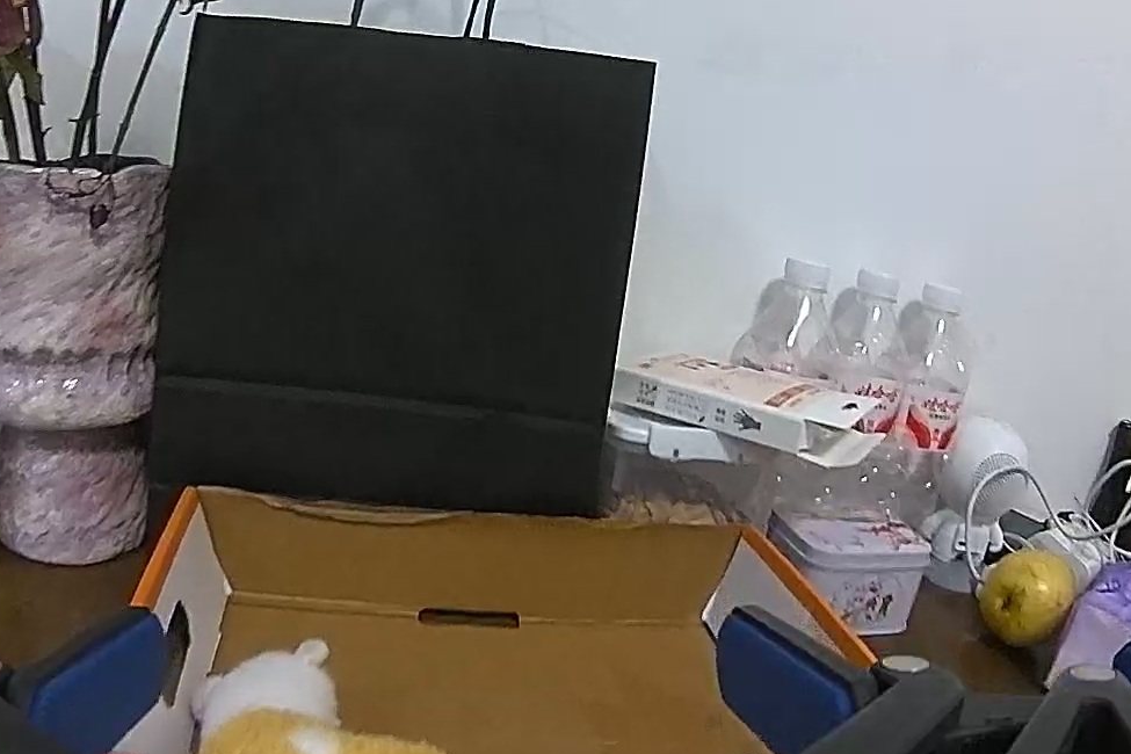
Quick check: is the black paper bag located at (x=391, y=290) too wide for fingers that open to 0.12 m? Return JSON.
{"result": true}
To reach the red cardboard box located at (x=552, y=651) in this image, which way should the black paper bag located at (x=391, y=290) go vertically? Return JSON.
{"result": "down"}
